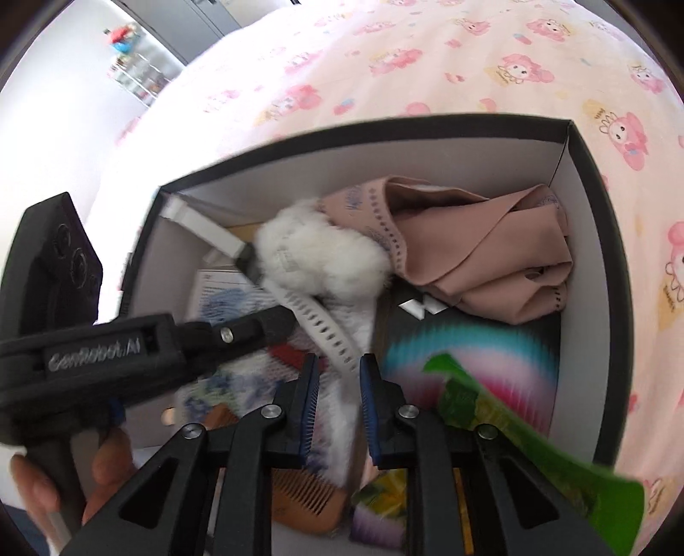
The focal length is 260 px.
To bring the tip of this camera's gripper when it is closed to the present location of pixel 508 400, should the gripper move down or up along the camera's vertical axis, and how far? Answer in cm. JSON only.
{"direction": "down", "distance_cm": 2.4}

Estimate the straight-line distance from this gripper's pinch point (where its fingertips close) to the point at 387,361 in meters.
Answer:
0.037

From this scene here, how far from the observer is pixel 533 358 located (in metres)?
0.118

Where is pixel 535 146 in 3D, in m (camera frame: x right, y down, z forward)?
(0.102, -0.076, 0.093)

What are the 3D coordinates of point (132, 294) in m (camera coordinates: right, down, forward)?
(-0.169, 0.001, 0.167)

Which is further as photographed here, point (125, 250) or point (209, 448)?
point (125, 250)

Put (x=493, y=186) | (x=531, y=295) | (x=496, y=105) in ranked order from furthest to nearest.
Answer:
(x=496, y=105)
(x=493, y=186)
(x=531, y=295)

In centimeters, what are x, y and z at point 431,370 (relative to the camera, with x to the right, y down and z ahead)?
(5.3, 4.5, 14.2)

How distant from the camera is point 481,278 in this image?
12.1cm

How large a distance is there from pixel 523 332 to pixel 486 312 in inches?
1.17

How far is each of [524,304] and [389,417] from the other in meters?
0.098

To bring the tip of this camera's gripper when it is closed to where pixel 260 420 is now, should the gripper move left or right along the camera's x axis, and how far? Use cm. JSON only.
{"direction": "left", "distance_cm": 2.5}

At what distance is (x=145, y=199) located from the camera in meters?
0.408

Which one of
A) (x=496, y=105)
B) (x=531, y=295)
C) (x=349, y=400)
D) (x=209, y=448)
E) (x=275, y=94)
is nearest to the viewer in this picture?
(x=209, y=448)

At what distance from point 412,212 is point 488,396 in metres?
0.111

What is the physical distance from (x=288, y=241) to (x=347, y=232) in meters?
0.036

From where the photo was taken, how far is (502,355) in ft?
0.417

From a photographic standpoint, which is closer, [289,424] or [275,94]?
[289,424]

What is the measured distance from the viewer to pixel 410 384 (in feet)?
0.471

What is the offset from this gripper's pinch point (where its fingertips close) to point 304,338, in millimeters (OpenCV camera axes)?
(-25, -6, 43)

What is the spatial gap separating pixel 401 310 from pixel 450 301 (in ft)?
0.107

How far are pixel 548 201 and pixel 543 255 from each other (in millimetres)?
35

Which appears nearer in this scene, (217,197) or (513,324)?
(513,324)

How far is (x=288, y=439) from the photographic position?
2.66 inches

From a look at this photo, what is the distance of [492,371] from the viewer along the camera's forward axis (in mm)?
127

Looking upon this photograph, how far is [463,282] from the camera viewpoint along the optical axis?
0.125 meters

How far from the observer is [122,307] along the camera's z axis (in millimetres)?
157
